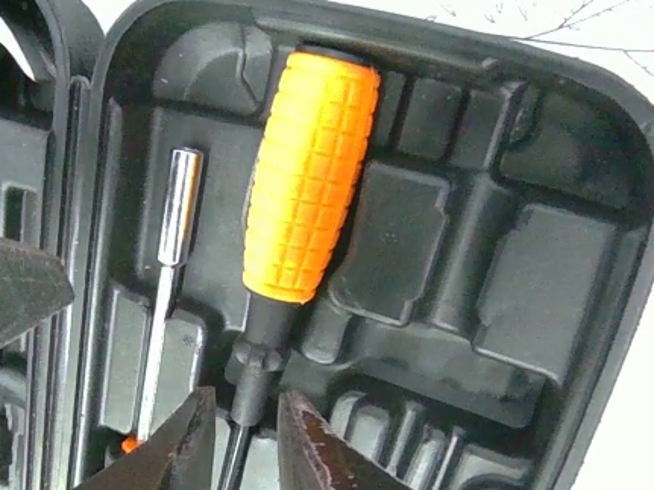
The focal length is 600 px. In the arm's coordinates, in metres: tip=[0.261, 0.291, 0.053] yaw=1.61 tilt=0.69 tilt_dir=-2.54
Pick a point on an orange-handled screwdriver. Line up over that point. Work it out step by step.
Orange-handled screwdriver: at (322, 111)
Where the gripper would land: (287, 362)
Gap right in the picture ~ 0.011 m
Gap up in the picture ~ 0.069 m
Picture right, in the arm's axes = (cos(yaw), sin(yaw)) = (cos(1.61), sin(1.61)) = (-0.039, 0.999)
Picture up, in the arm's axes = (-sin(yaw), cos(yaw)) = (-0.999, -0.039)
Move = gap right * picture right + gap up * picture up = 0.011 * (-0.039, 0.999) + 0.069 * (-0.999, -0.039) = (-0.069, 0.008) m
Goal = tip + move = (0.261, 0.291) + (-0.069, 0.008) = (0.192, 0.299) m
Distance to move = sqrt((-0.069)**2 + 0.008**2) = 0.069 m
Lined up before moving (within 0.02 m)? 0.069 >= 0.02, so no
